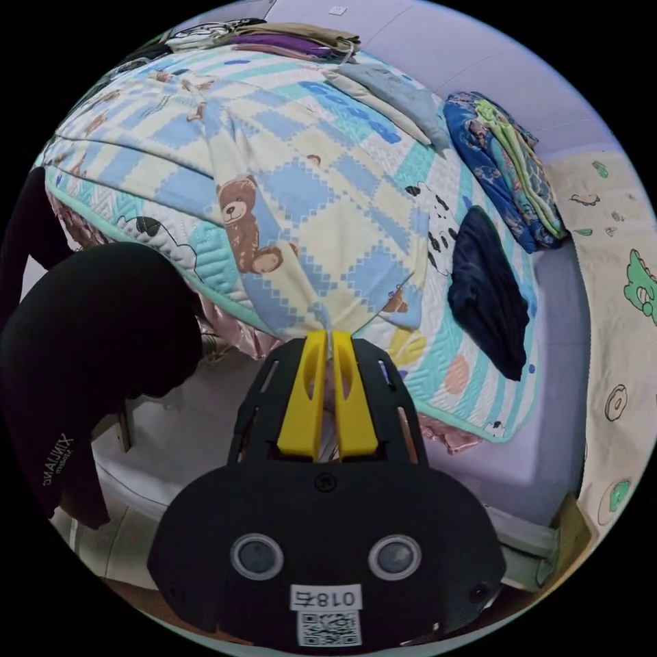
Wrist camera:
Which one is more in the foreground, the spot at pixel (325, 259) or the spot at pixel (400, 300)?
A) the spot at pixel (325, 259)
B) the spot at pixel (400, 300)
A
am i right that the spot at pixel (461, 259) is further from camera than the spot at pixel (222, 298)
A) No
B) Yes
B
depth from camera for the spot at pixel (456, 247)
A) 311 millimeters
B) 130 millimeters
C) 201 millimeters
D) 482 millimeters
A
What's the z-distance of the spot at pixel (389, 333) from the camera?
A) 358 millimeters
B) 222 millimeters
B
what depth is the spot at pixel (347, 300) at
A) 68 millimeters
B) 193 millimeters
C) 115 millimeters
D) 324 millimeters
B
